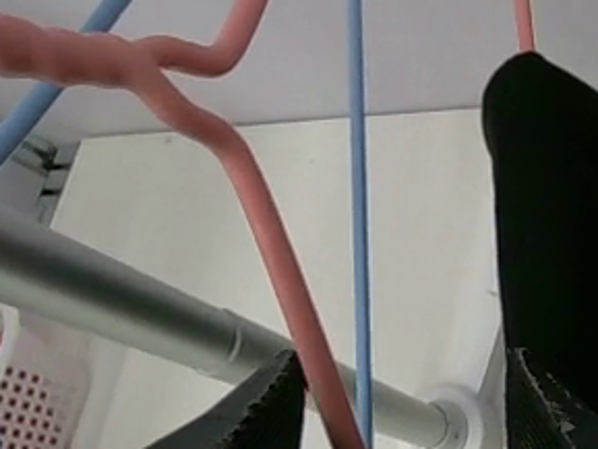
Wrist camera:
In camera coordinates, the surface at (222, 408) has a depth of 11.7 centimeters.
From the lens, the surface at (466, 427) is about 45.3 centimeters away.
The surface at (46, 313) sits 22.3 centimeters from the camera.
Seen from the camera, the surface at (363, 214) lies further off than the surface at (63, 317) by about 35.3 centimeters.
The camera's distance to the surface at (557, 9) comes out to 44.4 centimeters.
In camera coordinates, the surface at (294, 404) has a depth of 14.3 centimeters.
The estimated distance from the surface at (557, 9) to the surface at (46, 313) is 33.7 centimeters.
